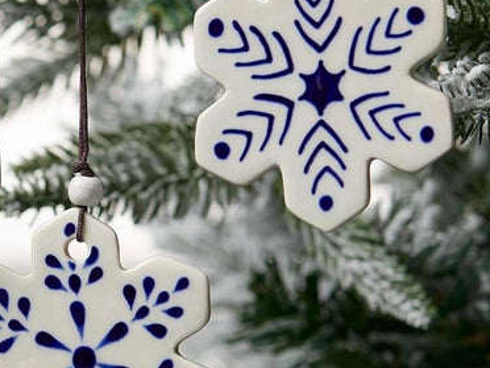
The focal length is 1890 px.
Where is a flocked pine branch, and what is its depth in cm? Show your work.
Position in the image: (370, 271)
Edge pixels: (304, 228), (431, 318)
Span in the image = √((431 − 304)² + (318 − 228)²) = 156 px
Physical span ≈ 4.8 cm
Distance = focal length × physical span ÷ span in the image = 1890 × 4.8 ÷ 156 = 58.2 cm
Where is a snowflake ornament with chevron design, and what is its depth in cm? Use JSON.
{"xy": [320, 82], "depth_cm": 52.9}
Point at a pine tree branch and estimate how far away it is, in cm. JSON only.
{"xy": [125, 176], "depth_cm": 60.2}
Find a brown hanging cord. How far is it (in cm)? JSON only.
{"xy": [81, 9], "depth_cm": 54.7}
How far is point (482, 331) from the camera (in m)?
0.619
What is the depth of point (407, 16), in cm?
51.6
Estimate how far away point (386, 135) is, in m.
0.524
